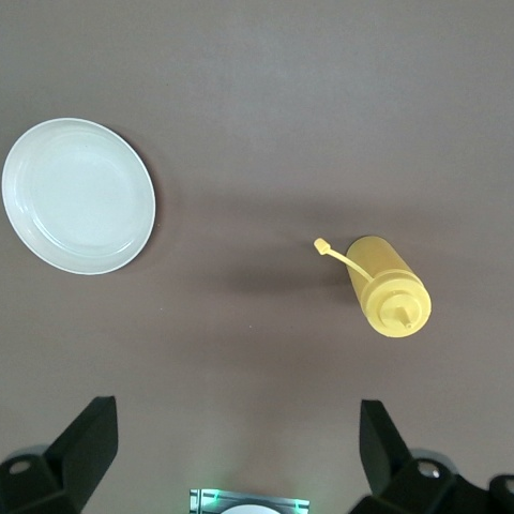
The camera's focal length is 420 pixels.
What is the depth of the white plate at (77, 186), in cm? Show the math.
Physical size ~ 19.9 cm
Edges: (20, 138), (136, 254)
Size in the image = sqrt((136 - 20)**2 + (254 - 138)**2) = 164 px
Distance = focal length * physical size / size in the image = 420 * 19.9 / 164 = 51.0 cm
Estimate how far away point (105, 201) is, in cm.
54.1
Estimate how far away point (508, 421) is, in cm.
60.8
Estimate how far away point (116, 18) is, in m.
0.480
